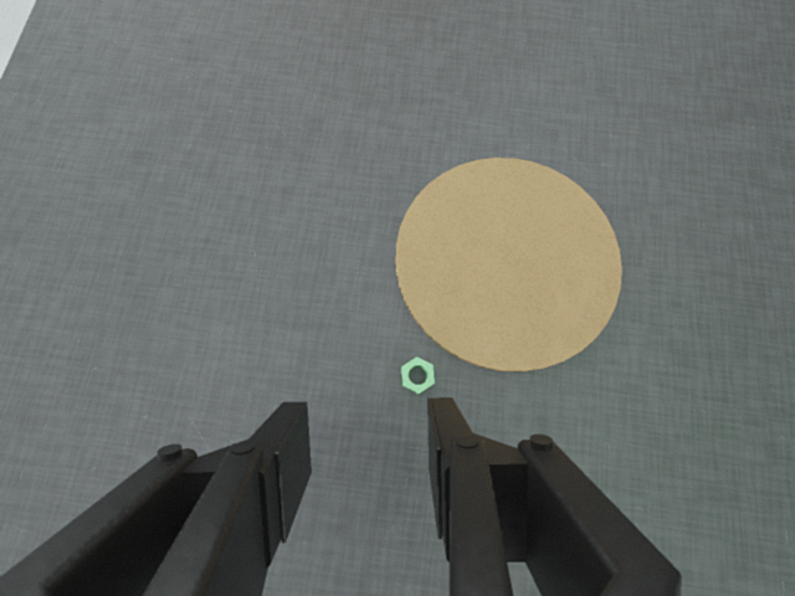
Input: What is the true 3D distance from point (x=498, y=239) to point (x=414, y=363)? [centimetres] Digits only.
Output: 6.9
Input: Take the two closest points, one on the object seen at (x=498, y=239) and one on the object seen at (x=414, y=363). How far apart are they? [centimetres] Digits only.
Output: 0.9
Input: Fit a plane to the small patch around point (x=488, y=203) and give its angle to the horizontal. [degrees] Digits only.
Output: 0
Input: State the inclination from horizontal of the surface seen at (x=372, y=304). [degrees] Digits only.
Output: 0
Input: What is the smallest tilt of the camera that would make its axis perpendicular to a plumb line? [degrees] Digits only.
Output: 75
